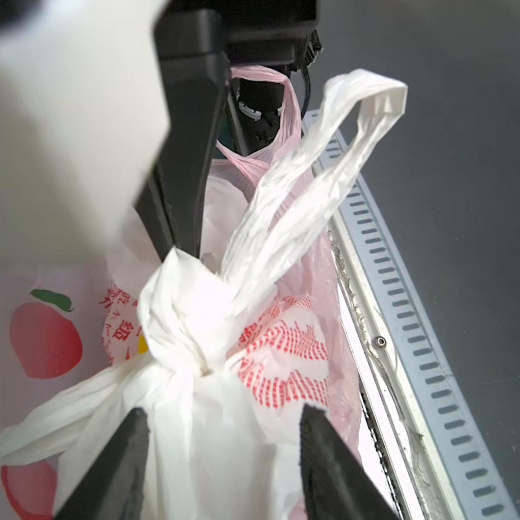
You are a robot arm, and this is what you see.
Depth-wise, along the approach, the white bag near 189,373 lies in front of the fingers by 3 cm.
Horizontally, the white bag near 189,373 is offset from the gripper to the left.
